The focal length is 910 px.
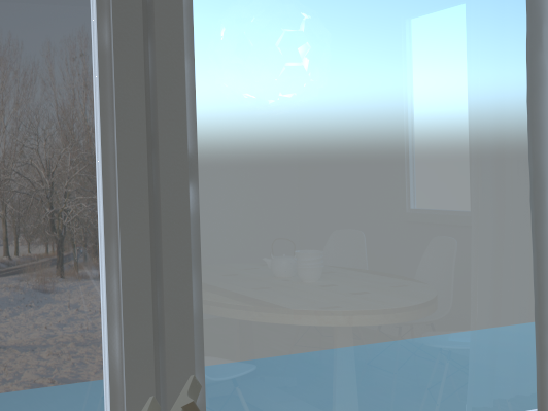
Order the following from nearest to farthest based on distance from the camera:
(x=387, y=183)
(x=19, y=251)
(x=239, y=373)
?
(x=19, y=251)
(x=239, y=373)
(x=387, y=183)

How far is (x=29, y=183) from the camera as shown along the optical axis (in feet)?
6.17

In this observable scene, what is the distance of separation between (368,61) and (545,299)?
29.2 inches

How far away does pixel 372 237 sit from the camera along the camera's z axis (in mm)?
2209

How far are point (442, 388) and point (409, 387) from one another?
0.10 meters

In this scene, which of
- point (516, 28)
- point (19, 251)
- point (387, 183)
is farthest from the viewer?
point (516, 28)

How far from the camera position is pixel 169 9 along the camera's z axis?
1.96 metres

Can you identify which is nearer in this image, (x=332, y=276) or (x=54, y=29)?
(x=54, y=29)

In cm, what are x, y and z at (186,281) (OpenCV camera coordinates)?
(-19, 16, 199)

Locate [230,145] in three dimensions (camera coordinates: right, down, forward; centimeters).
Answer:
(-10, -13, 205)

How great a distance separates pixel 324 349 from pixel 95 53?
2.81ft

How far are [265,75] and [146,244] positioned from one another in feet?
1.55

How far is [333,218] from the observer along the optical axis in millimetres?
2163

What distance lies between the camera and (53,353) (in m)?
1.91

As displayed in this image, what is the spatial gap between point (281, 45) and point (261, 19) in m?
0.08

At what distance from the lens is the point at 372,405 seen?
222 cm

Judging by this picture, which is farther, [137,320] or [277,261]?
[277,261]

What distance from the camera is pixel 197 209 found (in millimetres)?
2011

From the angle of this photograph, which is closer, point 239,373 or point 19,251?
point 19,251

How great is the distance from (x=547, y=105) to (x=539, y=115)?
33 mm

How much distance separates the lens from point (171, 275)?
1.97m

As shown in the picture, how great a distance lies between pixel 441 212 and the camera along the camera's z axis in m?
2.29

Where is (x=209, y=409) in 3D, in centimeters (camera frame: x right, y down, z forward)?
(-14, 45, 205)
